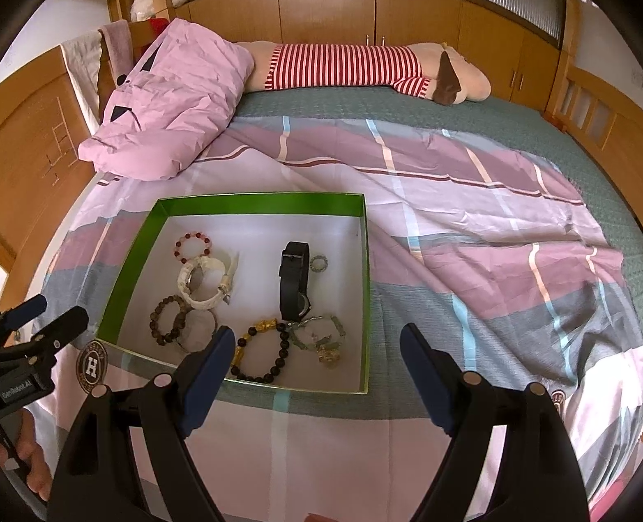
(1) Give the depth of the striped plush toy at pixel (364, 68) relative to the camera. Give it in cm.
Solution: Roughly 65.1 cm from the viewpoint.
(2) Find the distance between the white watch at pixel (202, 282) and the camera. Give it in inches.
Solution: 11.4 in, roughly.
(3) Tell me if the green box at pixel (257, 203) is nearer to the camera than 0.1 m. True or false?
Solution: false
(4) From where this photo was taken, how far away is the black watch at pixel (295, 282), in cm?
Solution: Looks like 23.5 cm.
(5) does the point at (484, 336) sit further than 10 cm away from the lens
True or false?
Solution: true
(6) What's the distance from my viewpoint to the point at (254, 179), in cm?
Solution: I'd say 40.4 cm.
